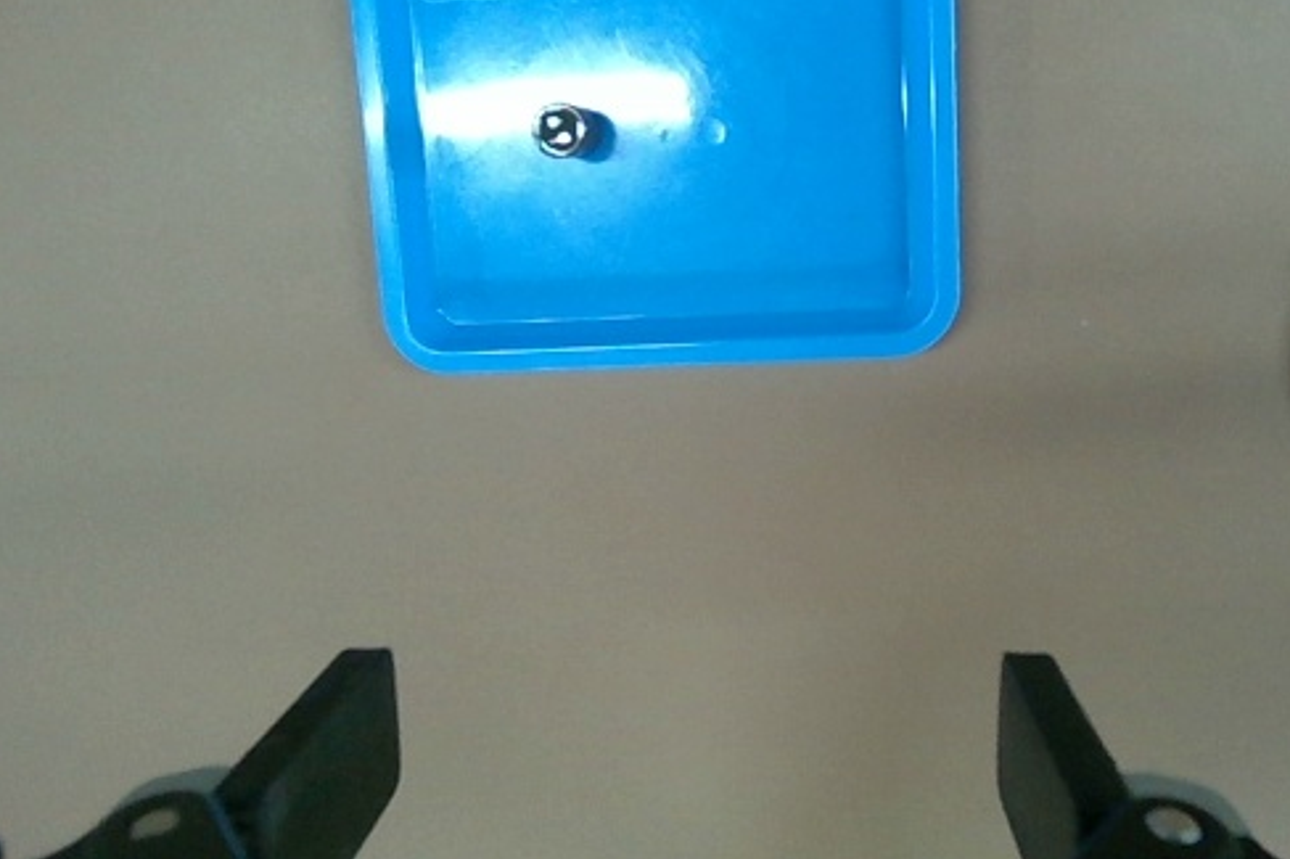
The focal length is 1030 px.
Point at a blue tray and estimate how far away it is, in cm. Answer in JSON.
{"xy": [662, 141], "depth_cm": 59.9}
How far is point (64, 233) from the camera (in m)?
0.623
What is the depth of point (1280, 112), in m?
0.581
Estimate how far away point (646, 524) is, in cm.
63.8
